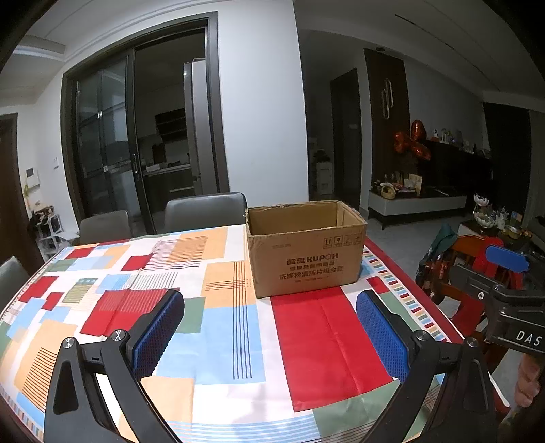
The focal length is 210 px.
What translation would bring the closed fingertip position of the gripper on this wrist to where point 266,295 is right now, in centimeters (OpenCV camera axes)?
(-0.6, 10.0, 29.8)

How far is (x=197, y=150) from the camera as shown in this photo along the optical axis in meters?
1.579

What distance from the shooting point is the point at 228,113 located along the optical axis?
1275 millimetres

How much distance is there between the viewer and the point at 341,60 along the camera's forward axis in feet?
7.418

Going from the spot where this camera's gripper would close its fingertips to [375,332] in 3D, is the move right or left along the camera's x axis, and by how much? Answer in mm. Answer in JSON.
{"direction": "right", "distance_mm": 52}

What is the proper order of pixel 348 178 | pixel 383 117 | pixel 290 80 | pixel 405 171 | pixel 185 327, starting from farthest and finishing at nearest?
pixel 348 178
pixel 405 171
pixel 383 117
pixel 290 80
pixel 185 327

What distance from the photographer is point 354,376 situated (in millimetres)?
243

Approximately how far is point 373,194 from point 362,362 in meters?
2.473

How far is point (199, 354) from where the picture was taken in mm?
300

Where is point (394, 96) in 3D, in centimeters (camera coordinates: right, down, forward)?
(158.9, -172.2, 191.6)

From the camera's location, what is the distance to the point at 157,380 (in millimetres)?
241

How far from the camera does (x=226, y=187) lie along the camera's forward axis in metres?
1.503

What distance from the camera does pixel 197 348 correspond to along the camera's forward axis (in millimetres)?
311

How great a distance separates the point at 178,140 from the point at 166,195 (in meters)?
1.028

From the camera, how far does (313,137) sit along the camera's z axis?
366.8 centimetres

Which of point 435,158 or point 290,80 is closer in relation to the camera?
point 290,80

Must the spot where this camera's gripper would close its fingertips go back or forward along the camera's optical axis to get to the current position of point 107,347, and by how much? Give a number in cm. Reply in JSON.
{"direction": "back", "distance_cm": 7.6}

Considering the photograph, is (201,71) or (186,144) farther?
(186,144)

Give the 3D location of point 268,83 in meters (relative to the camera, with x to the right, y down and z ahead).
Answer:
(-0.012, -1.043, 1.208)

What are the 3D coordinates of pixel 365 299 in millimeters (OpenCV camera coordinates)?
(51, 36, 99)

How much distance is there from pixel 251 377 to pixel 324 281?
0.248 metres

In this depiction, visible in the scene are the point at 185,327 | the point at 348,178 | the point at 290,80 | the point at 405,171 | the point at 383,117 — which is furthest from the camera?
the point at 348,178

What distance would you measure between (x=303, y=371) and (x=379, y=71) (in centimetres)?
299.6

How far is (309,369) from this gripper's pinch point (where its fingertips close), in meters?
0.231

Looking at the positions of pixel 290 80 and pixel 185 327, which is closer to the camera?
pixel 185 327

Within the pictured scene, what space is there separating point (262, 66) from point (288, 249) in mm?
1424

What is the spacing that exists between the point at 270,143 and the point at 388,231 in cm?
175.5
